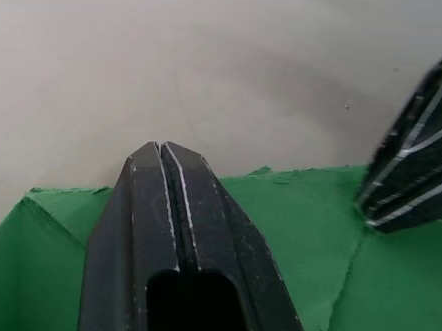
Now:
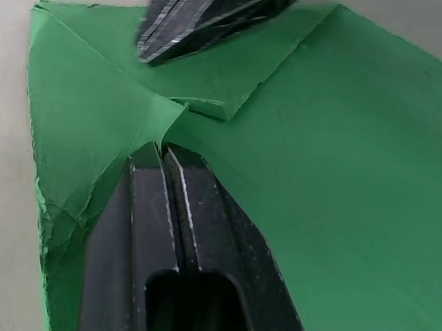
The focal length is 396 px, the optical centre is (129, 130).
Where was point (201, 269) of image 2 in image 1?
on the gripper
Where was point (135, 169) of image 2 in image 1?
on the gripper
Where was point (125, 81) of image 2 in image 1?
hidden
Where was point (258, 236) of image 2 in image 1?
on the gripper
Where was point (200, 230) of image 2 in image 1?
on the gripper
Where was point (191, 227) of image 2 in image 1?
on the gripper
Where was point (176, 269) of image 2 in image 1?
on the gripper
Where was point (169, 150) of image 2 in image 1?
on the gripper
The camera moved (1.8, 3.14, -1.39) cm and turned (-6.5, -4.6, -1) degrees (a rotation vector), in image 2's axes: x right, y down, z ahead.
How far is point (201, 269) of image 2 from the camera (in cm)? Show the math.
Match in image 1: it moves with the camera, so can't triangulate
Depth by eye ≈ 5.9 cm
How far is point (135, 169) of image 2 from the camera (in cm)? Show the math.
Match in image 1: it moves with the camera, so can't triangulate
Depth by eye ≈ 7.3 cm
